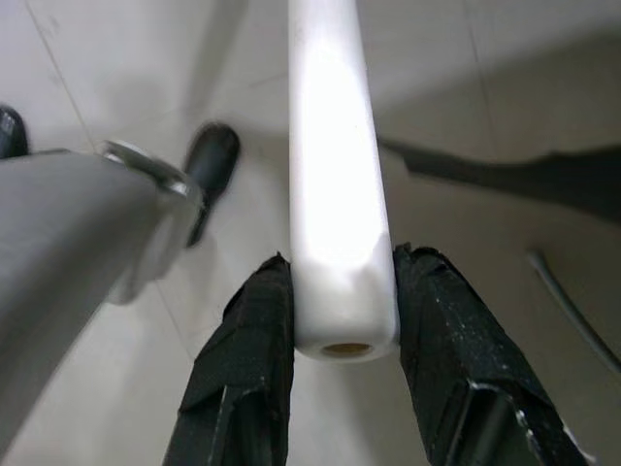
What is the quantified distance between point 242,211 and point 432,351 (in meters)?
0.558

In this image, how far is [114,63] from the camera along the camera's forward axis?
21.73 inches

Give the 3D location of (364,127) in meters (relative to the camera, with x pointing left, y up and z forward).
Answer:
(-0.015, 0.029, 0.110)

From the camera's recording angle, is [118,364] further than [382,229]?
Yes

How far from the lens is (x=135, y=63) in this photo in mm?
554

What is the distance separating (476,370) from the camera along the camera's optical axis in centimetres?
6.0

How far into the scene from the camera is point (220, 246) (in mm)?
621

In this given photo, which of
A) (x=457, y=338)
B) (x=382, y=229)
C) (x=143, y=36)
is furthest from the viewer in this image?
(x=143, y=36)

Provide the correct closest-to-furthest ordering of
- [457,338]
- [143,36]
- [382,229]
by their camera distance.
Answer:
[457,338] < [382,229] < [143,36]

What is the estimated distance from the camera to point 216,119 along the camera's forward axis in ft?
1.902

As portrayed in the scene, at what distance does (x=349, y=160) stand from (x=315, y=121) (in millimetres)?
17

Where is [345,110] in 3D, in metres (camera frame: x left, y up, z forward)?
(-0.010, 0.034, 0.111)

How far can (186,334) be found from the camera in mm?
638

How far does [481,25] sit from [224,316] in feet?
2.311

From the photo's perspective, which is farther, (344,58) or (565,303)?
(565,303)

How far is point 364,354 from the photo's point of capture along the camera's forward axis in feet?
0.294

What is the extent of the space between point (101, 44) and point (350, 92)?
572mm

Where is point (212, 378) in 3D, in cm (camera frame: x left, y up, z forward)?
(1.6, -2.4, 6.3)

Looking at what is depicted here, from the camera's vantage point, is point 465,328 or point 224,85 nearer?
point 465,328

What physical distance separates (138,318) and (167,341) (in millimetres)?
59

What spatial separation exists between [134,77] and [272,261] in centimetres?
56.7

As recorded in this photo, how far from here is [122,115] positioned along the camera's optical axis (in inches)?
22.34

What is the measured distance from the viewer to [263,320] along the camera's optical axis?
0.238 feet
